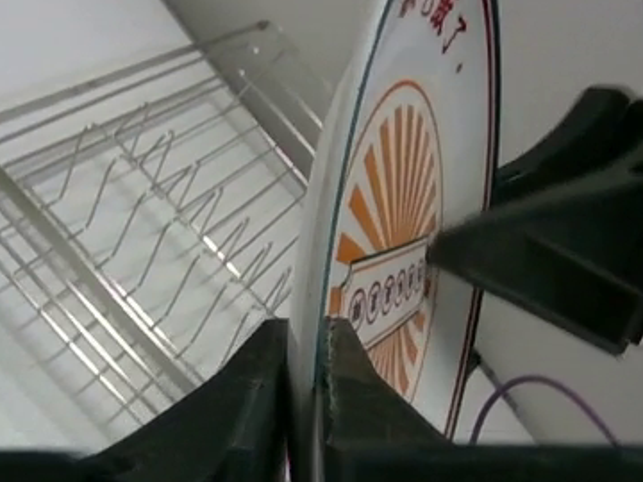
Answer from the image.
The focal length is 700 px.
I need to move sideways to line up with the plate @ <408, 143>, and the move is 1.1 in right.
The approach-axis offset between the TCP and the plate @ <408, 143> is 2.6 in.
